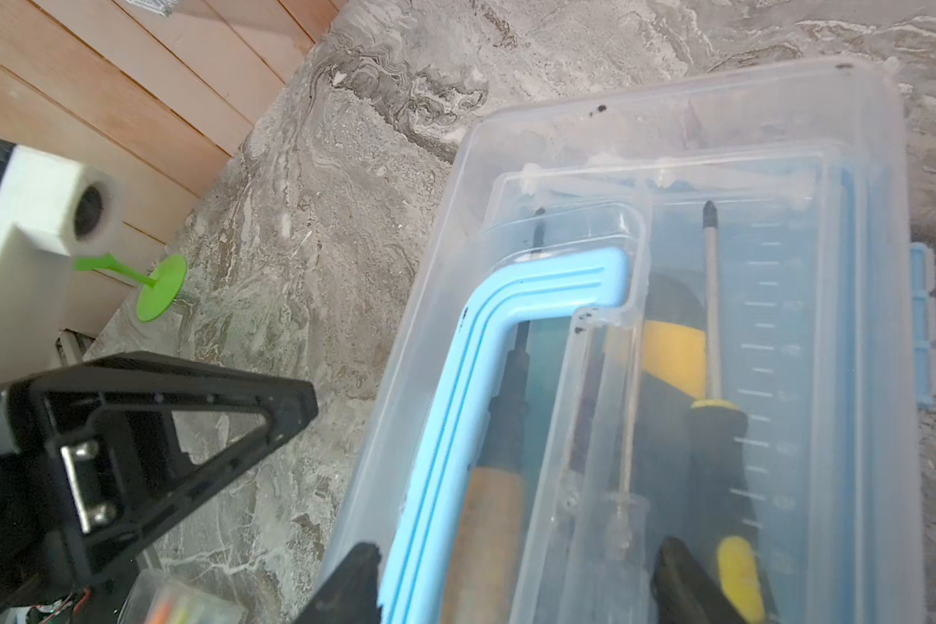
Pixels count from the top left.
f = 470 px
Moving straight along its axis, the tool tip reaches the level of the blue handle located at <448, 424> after two inches.
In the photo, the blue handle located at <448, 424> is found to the left of the gripper.
